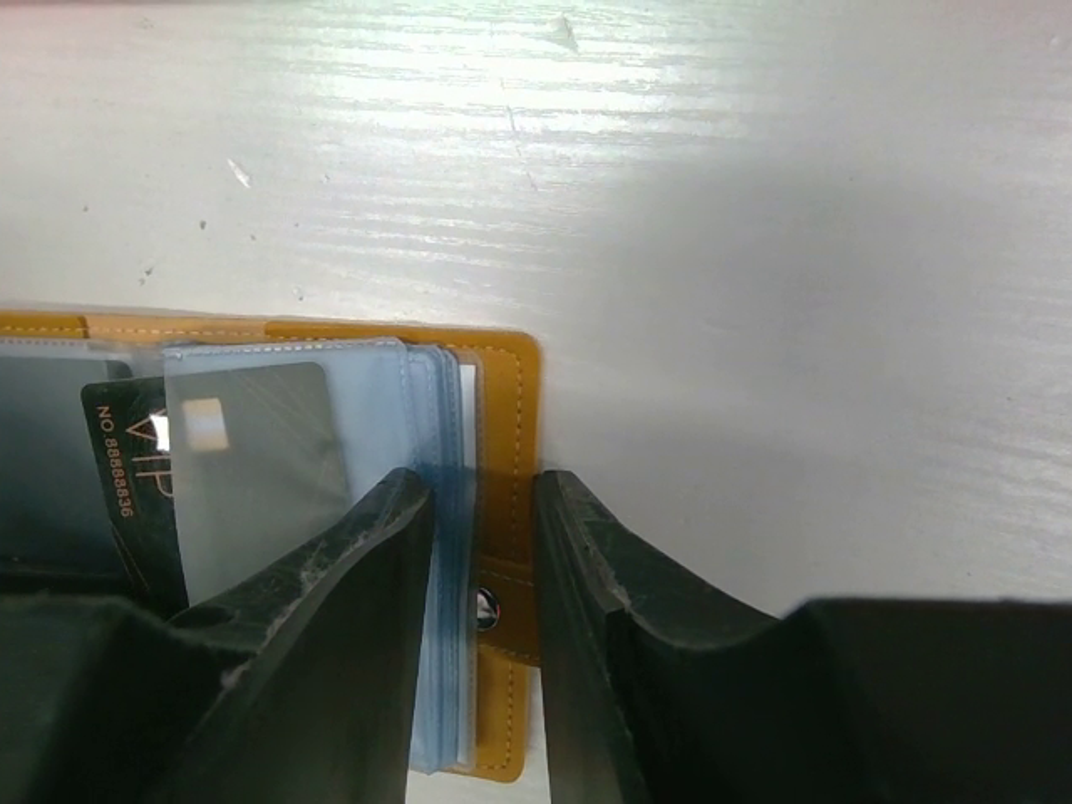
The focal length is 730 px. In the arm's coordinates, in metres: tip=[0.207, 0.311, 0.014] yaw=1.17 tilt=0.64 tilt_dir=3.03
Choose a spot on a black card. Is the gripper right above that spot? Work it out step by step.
Black card: at (124, 402)
Spot straight below the gripper: (479, 487)
Error right in the image ≈ -0.079 m
Error up in the image ≈ 0.014 m
Image right, in the arm's axes = (cos(yaw), sin(yaw)) = (cos(1.17), sin(1.17)) = (0.390, 0.921)
Image up, in the arm's axes = (-sin(yaw), cos(yaw)) = (-0.921, 0.390)
Move = error right × image right + error up × image up = -0.079 × (0.390, 0.921) + 0.014 × (-0.921, 0.390) = (-0.044, -0.067) m
New position = tip + move = (0.207, 0.311) + (-0.044, -0.067) = (0.163, 0.244) m
Length of the move = √((-0.044)² + (-0.067)²) = 0.080 m
Lined up (within 0.02 m)? 0.080 ≥ 0.02, so no
